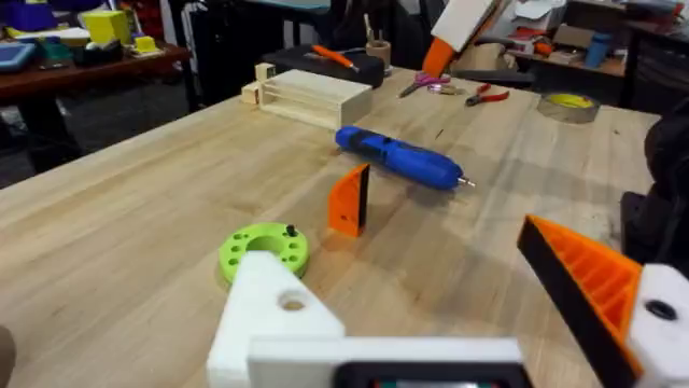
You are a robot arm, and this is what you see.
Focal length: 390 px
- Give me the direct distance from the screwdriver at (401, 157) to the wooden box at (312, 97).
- approx. 24.1 cm
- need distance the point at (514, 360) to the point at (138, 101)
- approx. 351.0 cm
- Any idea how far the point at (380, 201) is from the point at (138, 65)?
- approx. 125.2 cm
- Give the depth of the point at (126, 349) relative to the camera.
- approx. 31.7 cm
